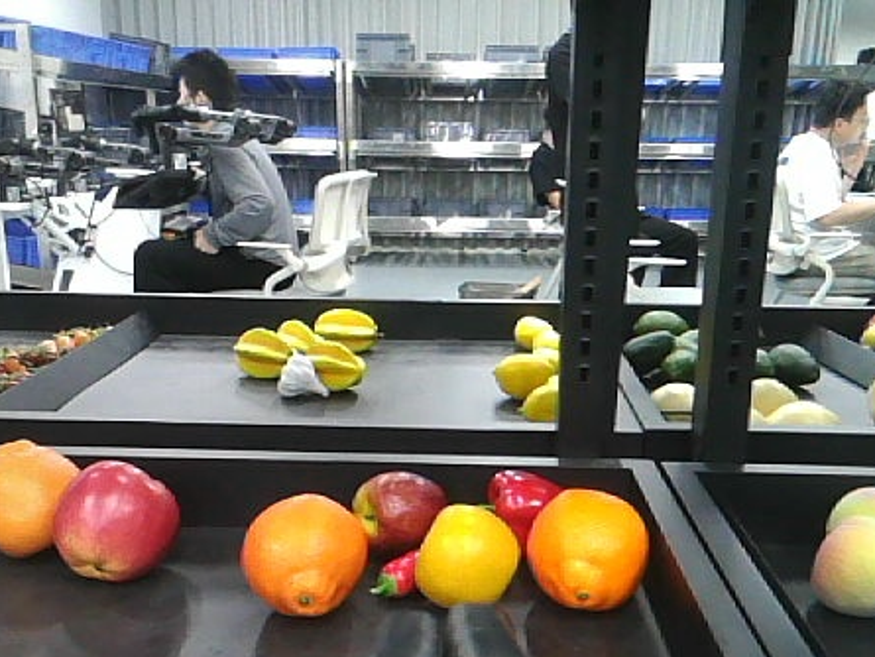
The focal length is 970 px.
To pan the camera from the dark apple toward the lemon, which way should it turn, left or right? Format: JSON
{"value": "right"}
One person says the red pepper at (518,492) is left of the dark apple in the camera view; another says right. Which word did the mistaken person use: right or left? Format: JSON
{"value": "left"}
